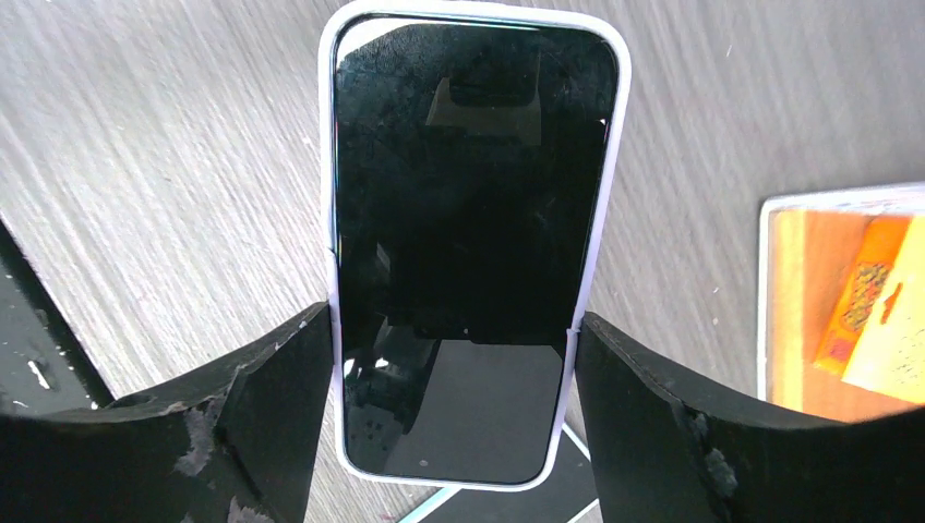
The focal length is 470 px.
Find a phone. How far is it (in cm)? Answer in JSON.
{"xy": [473, 89], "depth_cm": 11.4}
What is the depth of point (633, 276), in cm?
30.9
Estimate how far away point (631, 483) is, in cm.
9.6
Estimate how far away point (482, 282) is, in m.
0.133
